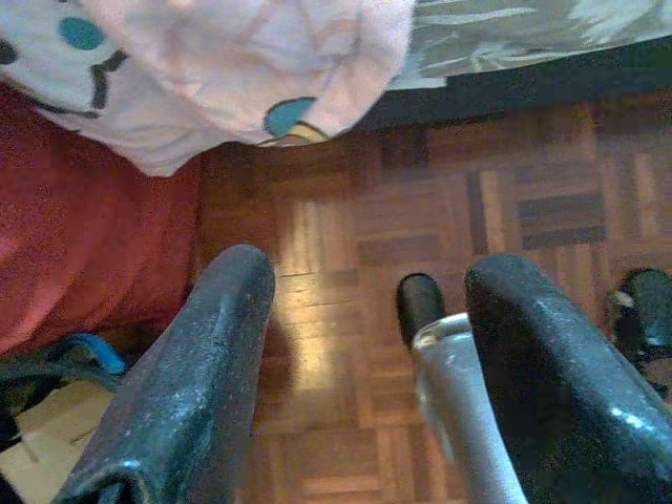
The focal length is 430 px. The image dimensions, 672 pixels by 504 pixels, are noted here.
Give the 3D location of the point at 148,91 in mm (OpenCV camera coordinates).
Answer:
(-161, -132, 352)

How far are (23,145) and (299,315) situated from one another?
43.0 cm

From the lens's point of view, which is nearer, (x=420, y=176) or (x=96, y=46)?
(x=96, y=46)

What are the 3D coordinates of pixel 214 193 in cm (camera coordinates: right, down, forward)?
(-20.9, -9.2, 70.0)

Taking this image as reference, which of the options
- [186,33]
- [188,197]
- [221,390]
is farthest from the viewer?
[188,197]

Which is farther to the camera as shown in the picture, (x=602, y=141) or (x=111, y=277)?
(x=602, y=141)

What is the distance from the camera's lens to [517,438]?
0.078m

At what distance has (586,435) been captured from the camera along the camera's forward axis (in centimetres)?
5.8

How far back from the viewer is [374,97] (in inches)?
14.20

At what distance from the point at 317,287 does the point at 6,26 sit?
0.491m

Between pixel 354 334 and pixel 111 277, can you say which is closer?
pixel 111 277

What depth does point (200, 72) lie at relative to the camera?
0.322 m

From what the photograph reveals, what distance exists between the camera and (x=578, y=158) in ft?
2.165

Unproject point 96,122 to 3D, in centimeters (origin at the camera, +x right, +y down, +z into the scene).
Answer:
(-22.0, -11.4, 37.8)

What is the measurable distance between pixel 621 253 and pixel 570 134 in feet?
0.656

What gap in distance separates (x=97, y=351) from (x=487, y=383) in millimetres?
461

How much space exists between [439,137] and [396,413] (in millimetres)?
448

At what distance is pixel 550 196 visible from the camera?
0.663m

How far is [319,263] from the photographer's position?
690 millimetres

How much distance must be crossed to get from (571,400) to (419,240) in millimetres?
625

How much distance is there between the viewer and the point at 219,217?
700 millimetres

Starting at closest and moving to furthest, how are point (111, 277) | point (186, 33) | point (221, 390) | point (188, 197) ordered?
point (221, 390) < point (186, 33) < point (111, 277) < point (188, 197)

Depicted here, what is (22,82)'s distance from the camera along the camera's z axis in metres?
0.335
